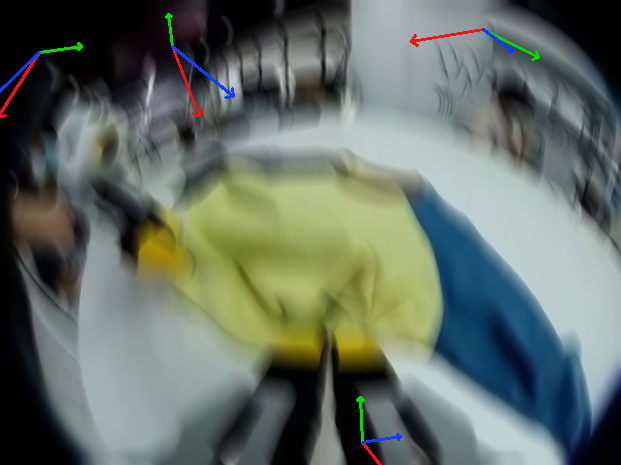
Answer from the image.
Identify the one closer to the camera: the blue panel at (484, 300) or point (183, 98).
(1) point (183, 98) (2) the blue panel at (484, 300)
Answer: 2
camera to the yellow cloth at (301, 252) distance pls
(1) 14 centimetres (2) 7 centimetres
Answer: 1
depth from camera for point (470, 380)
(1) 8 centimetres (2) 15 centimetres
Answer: 1
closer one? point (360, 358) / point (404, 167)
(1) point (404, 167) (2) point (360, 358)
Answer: 2
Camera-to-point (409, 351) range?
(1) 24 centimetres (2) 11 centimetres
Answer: 2
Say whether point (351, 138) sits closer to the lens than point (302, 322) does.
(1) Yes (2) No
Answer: 2
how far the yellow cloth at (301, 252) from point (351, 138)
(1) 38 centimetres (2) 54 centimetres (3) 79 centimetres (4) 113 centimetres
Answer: 2
